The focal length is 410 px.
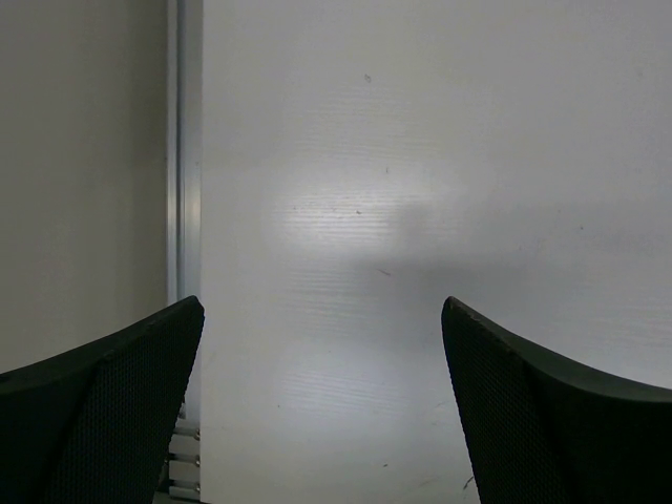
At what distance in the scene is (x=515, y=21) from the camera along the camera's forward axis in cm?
33.3

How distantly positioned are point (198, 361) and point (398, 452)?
0.208 meters

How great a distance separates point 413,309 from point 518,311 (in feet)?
0.287

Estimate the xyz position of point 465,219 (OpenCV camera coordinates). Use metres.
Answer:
(0.110, -0.030, 0.349)

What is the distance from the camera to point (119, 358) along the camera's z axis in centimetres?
9.3

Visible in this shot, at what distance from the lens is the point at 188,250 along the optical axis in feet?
1.314

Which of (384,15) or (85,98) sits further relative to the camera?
(85,98)

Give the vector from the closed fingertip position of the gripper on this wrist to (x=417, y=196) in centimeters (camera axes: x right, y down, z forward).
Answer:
(7.6, -6.7, 20.6)

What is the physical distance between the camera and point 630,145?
324mm

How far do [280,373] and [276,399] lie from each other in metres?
0.026

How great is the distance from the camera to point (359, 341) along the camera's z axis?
0.372 meters

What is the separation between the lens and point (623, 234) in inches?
12.95

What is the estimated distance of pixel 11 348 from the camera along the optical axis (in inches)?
17.42

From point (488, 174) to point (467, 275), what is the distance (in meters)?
0.086

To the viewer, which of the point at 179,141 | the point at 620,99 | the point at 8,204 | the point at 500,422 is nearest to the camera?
the point at 500,422

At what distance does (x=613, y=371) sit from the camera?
33.7 cm

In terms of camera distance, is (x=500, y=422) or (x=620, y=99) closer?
(x=500, y=422)

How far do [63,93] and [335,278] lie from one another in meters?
0.332

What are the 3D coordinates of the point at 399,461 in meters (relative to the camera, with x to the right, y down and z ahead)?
(0.058, 0.187, 0.373)

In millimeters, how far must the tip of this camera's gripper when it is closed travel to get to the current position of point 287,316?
240

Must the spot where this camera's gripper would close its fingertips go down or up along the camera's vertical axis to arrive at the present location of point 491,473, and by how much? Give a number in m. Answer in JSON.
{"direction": "down", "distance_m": 0.036}

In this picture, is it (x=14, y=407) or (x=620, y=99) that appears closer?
(x=14, y=407)

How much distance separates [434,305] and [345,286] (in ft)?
0.259

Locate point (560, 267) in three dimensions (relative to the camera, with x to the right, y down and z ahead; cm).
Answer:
(18.5, 0.9, 33.9)

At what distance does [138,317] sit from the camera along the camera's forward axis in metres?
0.413

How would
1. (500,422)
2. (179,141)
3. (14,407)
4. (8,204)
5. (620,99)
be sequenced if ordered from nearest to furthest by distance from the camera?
(14,407) → (500,422) → (620,99) → (179,141) → (8,204)

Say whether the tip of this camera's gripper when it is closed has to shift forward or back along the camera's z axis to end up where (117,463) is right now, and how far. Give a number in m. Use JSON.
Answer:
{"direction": "back", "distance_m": 0.058}
